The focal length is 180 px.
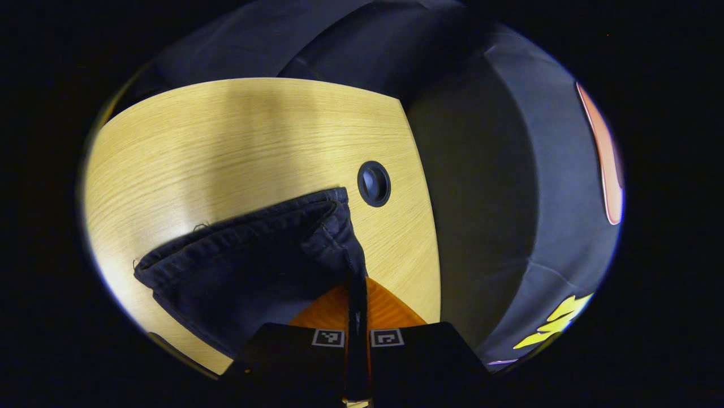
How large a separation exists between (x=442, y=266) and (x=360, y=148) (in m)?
0.30

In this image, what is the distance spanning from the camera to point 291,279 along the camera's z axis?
122 millimetres

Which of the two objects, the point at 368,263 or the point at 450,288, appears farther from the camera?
the point at 450,288

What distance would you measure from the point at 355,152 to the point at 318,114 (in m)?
0.06

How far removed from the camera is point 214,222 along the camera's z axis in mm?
93

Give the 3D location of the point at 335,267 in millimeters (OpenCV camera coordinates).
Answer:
(-21, 56, 144)

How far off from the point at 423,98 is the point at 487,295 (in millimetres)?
417

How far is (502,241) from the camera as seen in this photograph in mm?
205

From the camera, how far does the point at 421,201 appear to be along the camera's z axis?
28.9 cm

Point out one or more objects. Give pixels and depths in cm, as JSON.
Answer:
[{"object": "light wooden table", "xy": [225, 136], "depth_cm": 9.7}]

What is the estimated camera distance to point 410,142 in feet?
0.93

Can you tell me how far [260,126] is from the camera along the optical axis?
4.62 inches

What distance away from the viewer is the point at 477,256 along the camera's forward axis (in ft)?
0.82

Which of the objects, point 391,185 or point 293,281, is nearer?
point 293,281

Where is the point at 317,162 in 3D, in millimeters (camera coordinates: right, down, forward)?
(-39, -47, 157)

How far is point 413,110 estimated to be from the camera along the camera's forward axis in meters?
0.25

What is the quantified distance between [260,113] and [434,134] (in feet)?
0.77

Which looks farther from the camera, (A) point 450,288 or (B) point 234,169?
(A) point 450,288
